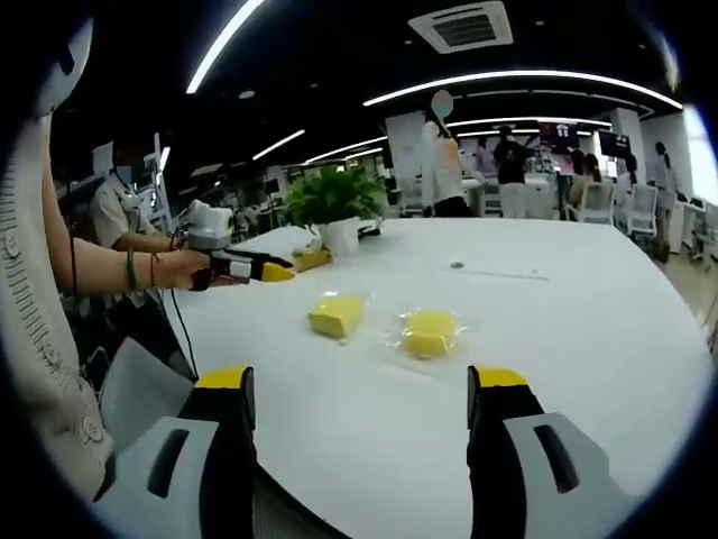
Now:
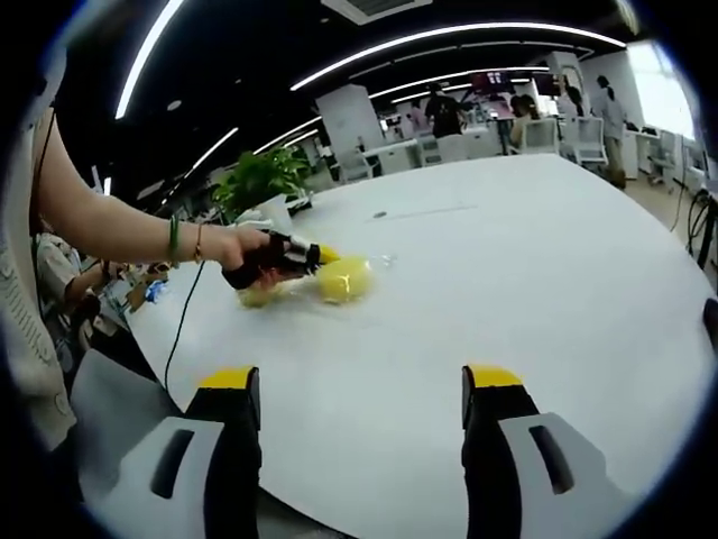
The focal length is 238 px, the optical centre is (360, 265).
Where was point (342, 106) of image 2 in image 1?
[411, 131]
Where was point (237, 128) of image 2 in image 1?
[303, 131]
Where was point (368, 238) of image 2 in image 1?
[447, 289]
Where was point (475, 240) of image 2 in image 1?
[548, 317]
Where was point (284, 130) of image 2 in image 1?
[349, 143]
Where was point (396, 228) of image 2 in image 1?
[475, 285]
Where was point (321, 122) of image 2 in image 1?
[386, 143]
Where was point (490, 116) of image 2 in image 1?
[553, 169]
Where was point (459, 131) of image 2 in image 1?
[522, 181]
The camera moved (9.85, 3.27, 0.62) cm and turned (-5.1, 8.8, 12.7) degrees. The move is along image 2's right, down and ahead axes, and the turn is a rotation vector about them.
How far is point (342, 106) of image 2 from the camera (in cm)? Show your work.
Match in image 1: (411, 131)
Lens distortion: too large to triangulate
Depth ≈ 488.8 cm
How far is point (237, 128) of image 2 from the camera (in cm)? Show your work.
Match in image 1: (303, 131)
Lens distortion: too large to triangulate
Depth ≈ 429.0 cm
